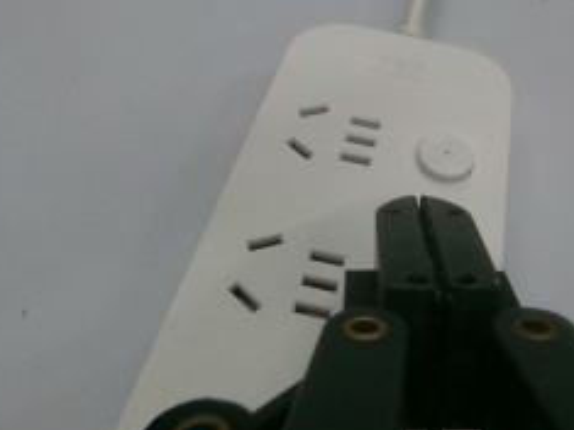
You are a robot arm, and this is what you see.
- What distance separates the round switch button near <445, 155> from the camera? No need to be exact. Don't use digits.
- five inches
- What distance separates the power strip near <335, 213> from the camera? No need to be exact. Don't use digits.
- five inches
- What distance separates pixel <428, 113> from the camera? No need to be exact. Don't use digits.
- six inches
- What distance separates pixel <438, 89> from the camera? No need to be exact. Don't use digits.
- six inches
- What distance separates pixel <360, 216> from the camera? No need to be exact. Don't use digits.
- five inches
